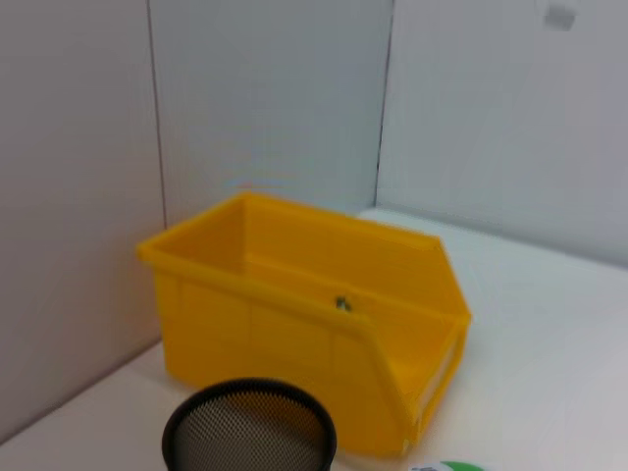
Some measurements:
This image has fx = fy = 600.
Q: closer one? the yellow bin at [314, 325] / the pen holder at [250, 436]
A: pen holder
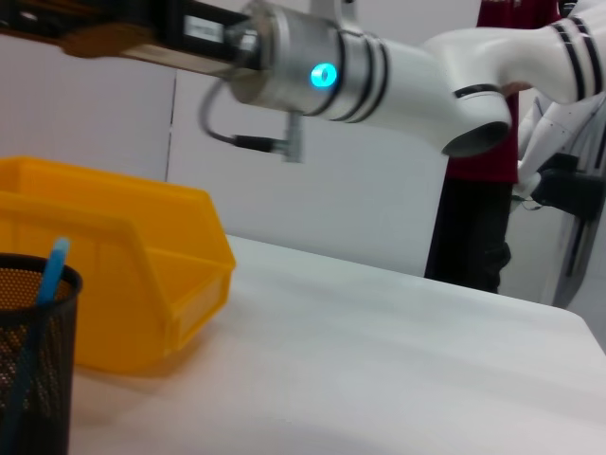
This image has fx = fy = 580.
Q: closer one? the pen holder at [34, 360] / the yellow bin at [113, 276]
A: pen holder
